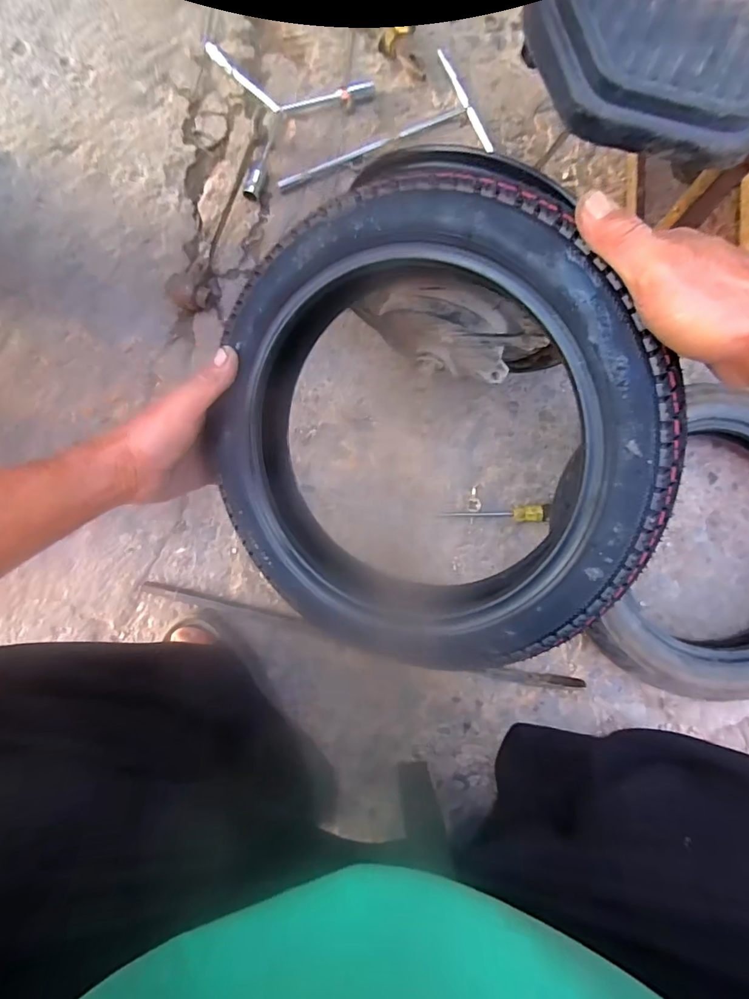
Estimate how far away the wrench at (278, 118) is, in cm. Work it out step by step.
Edge pixels: (204, 43), (374, 95)
Physical span across the view ≈ 24.2 cm
Apparent span = √((374 - 204)² + (95 - 43)²) = 178 px
Focal length ≈ 470 px
Depth = focal length · physical span / apparent span = 470 · 24.2 / 178 = 63.9 cm
